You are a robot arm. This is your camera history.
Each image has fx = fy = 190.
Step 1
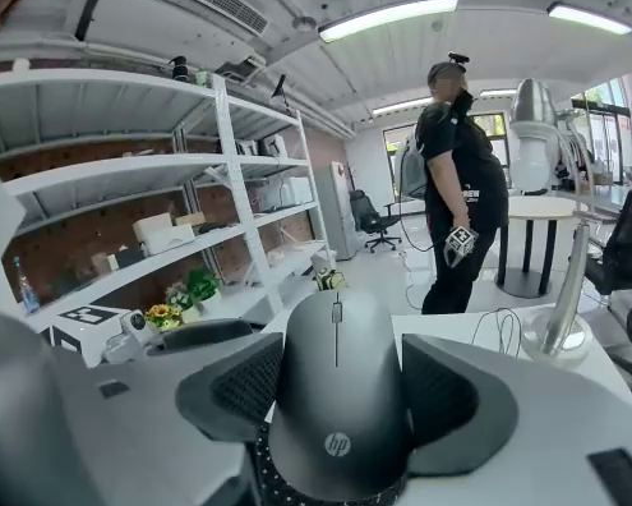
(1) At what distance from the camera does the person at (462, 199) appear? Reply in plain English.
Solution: 0.63 meters, roughly.
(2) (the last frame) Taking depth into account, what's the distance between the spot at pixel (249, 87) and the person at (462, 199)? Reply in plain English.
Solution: 2.41 meters
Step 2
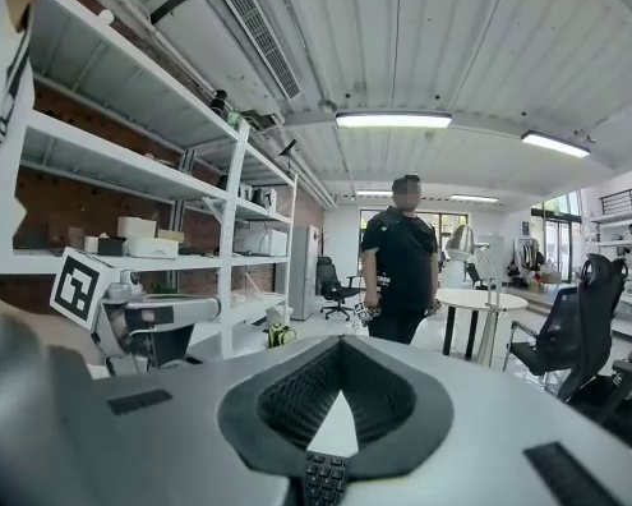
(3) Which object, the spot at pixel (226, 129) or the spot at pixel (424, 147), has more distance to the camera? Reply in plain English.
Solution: The spot at pixel (424, 147) sits farther back.
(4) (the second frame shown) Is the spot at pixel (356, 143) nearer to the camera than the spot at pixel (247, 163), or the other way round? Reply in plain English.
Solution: It looks like the spot at pixel (247, 163) is nearer.
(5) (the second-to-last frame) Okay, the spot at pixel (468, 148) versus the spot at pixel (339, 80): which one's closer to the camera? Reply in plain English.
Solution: Should be the spot at pixel (468, 148).
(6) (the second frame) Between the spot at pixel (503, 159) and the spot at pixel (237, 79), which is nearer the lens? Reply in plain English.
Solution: The spot at pixel (237, 79) is closest.
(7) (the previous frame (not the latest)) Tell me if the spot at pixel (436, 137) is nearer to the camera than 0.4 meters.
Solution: No
